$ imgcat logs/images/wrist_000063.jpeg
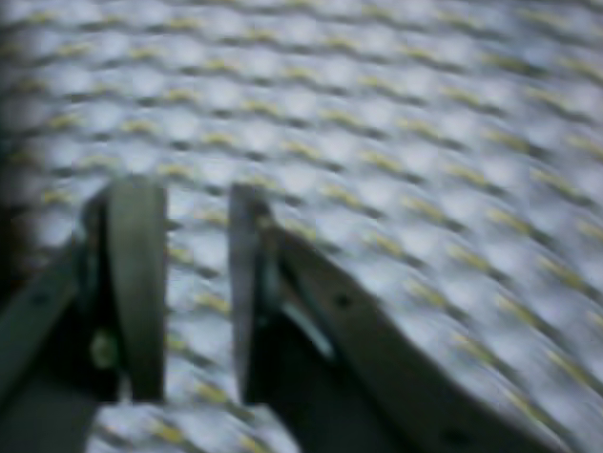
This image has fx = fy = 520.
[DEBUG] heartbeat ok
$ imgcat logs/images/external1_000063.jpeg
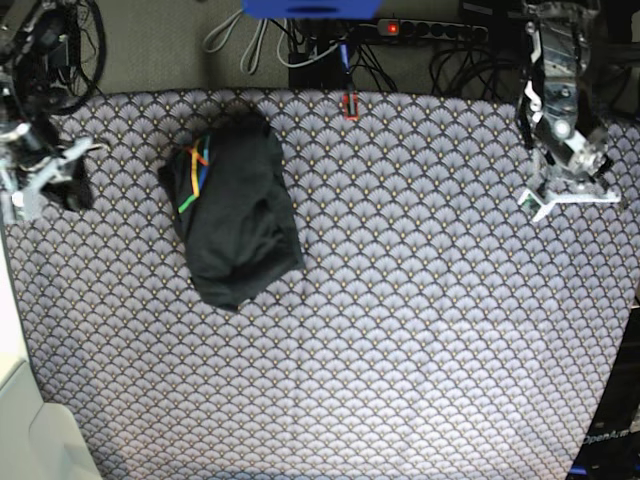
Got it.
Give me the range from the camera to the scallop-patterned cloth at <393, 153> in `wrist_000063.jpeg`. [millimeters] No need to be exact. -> 266
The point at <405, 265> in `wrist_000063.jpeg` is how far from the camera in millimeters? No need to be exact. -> 254
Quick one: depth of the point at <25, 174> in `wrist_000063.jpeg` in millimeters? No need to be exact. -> 233
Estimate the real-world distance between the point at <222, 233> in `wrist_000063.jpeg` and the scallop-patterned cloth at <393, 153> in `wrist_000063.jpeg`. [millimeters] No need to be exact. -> 90
